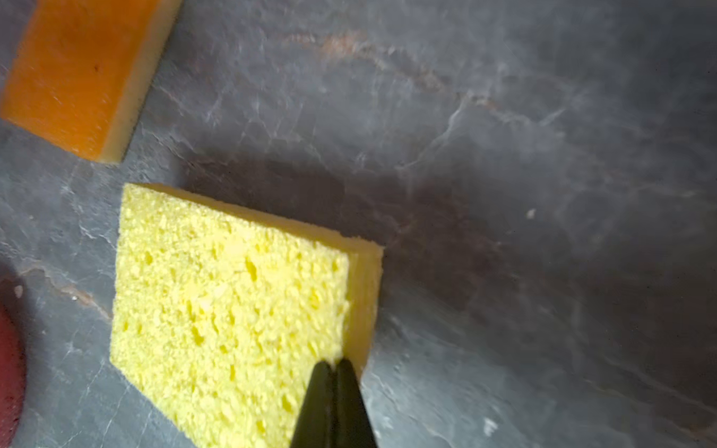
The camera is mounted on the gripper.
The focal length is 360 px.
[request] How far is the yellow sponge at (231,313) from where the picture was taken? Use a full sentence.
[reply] Looking through the camera, the yellow sponge at (231,313) is about 11.3 centimetres away.
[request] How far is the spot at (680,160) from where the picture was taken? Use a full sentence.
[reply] Looking through the camera, the spot at (680,160) is about 14.6 centimetres away.
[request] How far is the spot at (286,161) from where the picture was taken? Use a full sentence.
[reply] Looking through the camera, the spot at (286,161) is about 16.6 centimetres away.
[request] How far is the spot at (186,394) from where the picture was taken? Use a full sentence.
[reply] Looking through the camera, the spot at (186,394) is about 12.6 centimetres away.
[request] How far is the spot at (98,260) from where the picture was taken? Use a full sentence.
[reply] Looking through the camera, the spot at (98,260) is about 17.7 centimetres away.
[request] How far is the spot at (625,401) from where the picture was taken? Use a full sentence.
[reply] Looking through the camera, the spot at (625,401) is about 14.9 centimetres away.
